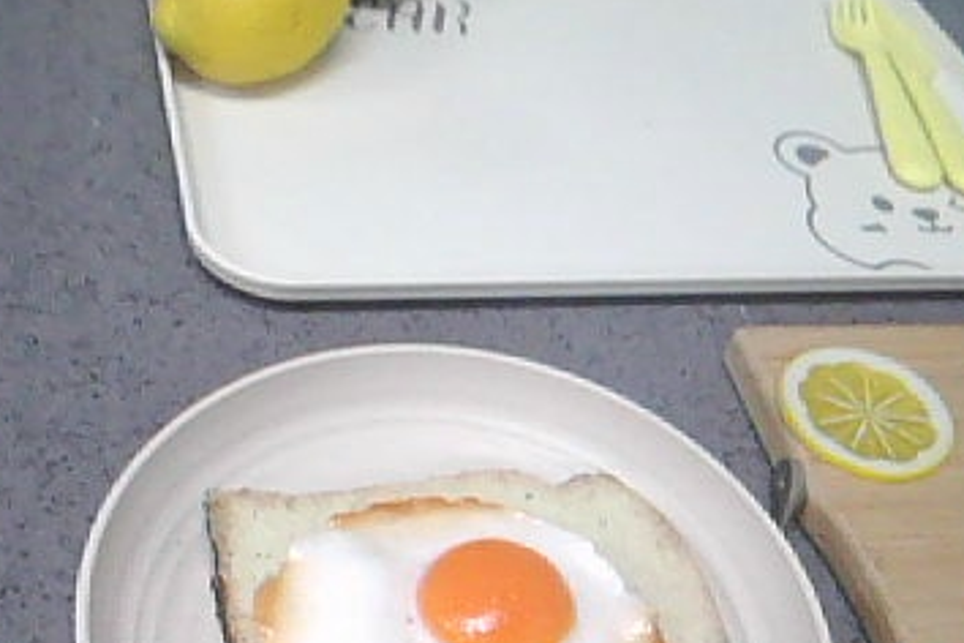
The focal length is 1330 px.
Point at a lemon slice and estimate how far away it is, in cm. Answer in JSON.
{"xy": [859, 404], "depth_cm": 44.2}
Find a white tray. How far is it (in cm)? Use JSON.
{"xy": [581, 110], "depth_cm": 55.8}
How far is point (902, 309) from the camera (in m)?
0.511
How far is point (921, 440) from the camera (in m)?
0.437
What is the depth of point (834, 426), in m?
0.431
